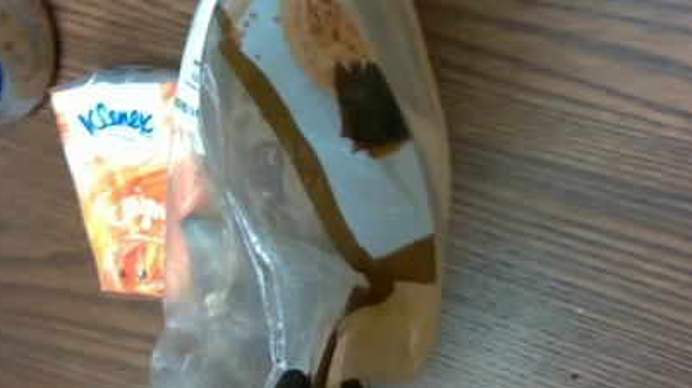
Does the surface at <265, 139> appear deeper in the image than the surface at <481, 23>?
no

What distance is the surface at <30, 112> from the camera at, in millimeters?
approximately 210 millimeters

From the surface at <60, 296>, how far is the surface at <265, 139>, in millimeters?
approximately 182 millimeters

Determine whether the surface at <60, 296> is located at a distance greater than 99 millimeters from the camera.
yes

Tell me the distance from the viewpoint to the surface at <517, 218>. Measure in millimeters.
approximately 170 millimeters

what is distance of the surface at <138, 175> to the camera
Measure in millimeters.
approximately 181 millimeters

